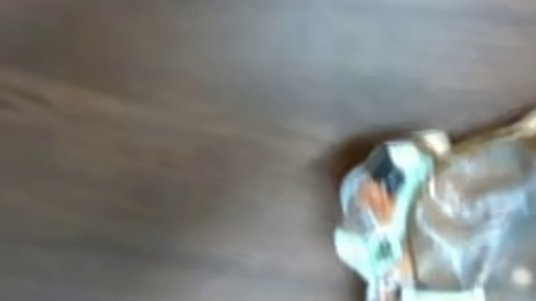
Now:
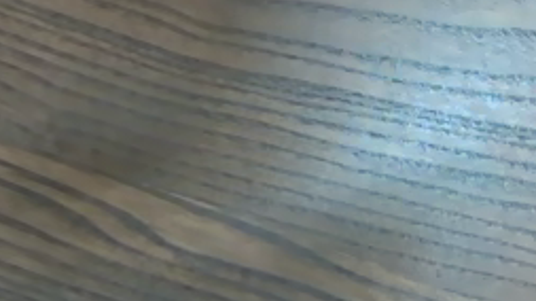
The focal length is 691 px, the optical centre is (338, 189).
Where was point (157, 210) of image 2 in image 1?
[44, 82]
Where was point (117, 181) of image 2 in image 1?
[12, 66]
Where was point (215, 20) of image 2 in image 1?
out of view
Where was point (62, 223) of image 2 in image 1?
out of view
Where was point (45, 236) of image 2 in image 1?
out of view
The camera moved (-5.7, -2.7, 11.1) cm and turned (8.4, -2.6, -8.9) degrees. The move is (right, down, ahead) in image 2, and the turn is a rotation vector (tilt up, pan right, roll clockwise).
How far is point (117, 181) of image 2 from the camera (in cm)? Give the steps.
Same point in image 1: (12, 66)
Lens distortion: small
Without the rotation = (12, 66) rotated by (-8.4, 2.6, 8.9) degrees = (70, 125)
Disparity in y = 125 - 181 = -56 px
Pixels from centre = 125 - 189 = -64 px
Depth = (focal length * move down - pixels from centre * move ahead) / disparity = (691 * (-2.7) - (-64) * 11.1) / (-56) = (-1865.7 - (-710.4)) / (-56) = -1155.3 / (-56) = 20.6 cm
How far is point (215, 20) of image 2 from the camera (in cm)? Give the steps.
Same point in image 1: out of view, so can't triangulate
Depth by eye: about 19.6 cm
